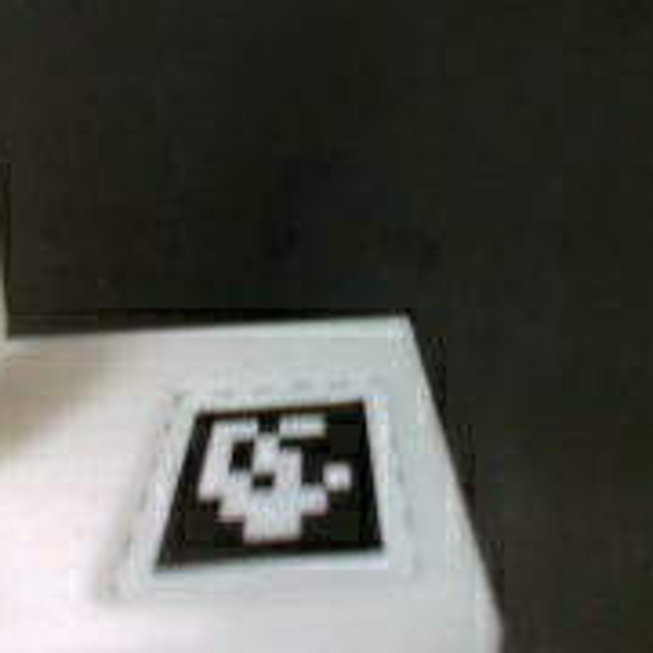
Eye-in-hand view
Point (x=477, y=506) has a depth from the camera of 5.8 inches.
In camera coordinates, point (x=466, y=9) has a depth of 5.0 inches.
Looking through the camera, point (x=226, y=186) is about 5.1 inches away.
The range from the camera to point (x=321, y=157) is 5.1 inches.
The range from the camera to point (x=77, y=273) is 5.2 inches.
